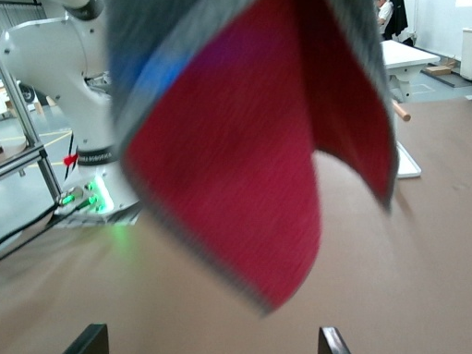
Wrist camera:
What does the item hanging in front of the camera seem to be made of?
It seems to be made of fabric.
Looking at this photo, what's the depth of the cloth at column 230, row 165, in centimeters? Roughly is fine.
around 14 cm
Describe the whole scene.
A red and grey cloth hangs close to the camera over a brown work surface. A white robot arm with green glowing lights at its base stands on the left, and the tips of a gripper show at the bottom edge. Part of a workshop or lab with a white table is visible in the background.
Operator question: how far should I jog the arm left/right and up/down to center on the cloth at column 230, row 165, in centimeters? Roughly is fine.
right: 1 cm / up: 8 cm
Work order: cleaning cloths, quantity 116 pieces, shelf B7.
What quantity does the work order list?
116 pieces
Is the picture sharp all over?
No, parts of it look blurry, including the edges of the item hanging close to the camera.
